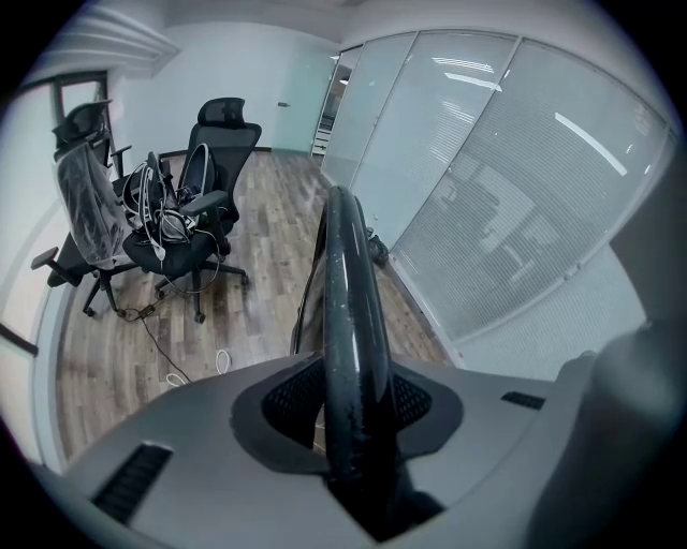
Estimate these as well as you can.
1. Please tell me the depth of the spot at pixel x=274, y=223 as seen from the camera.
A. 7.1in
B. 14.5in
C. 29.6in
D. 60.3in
D
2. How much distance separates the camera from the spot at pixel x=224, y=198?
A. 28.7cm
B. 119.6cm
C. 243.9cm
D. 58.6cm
D
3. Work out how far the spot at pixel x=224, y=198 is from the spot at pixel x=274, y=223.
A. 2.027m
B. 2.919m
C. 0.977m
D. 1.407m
C
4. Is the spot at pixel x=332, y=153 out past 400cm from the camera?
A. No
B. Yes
A
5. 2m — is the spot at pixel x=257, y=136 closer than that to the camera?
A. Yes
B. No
A
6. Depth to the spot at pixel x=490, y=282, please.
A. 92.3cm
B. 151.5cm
A
